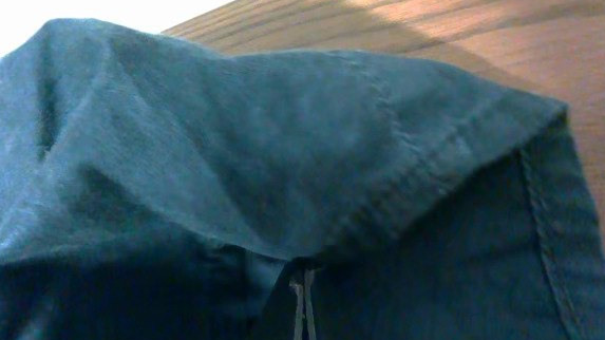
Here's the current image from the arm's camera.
Operator: Find the depth of the point at (x=497, y=135).
Robot: Estimated at 9.7 cm.
Operator: What's the z-distance of the point at (x=459, y=105) from the camera?
Robot: The depth is 10.2 cm.
Operator: Estimate how far from the lens the point at (x=306, y=316) is.
Robot: Depth: 6.7 cm.
Operator: Tell me which of the point at (x=230, y=8) and the point at (x=375, y=8) sits nearer to the lens.
Robot: Should be the point at (x=375, y=8).
Operator: Compute the depth of the point at (x=272, y=26) in camera coordinates.
Robot: About 13.8 cm.
Operator: What's the as-the-crow-flies distance from the point at (x=272, y=26) to the point at (x=306, y=316)?
Robot: About 11.3 cm apart.
